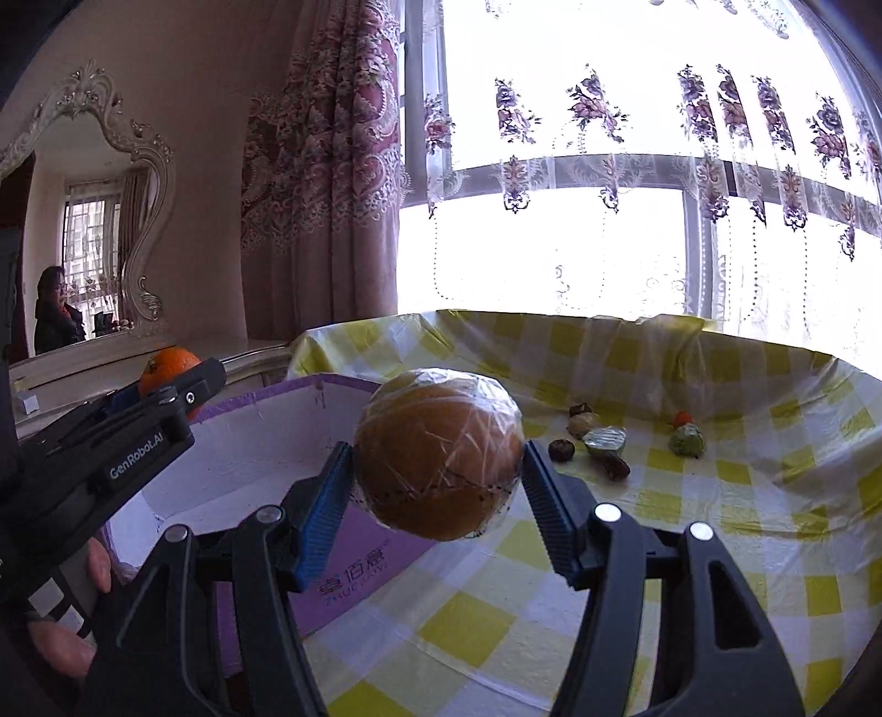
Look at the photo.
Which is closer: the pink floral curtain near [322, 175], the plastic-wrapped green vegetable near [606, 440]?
The plastic-wrapped green vegetable
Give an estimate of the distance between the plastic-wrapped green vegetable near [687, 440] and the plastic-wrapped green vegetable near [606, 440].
136 mm
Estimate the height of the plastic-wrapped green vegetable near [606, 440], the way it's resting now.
36 mm
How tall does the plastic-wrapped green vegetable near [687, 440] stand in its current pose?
35 mm
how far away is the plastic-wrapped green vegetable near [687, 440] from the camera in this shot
385 mm
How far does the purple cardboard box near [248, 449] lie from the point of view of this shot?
382 mm
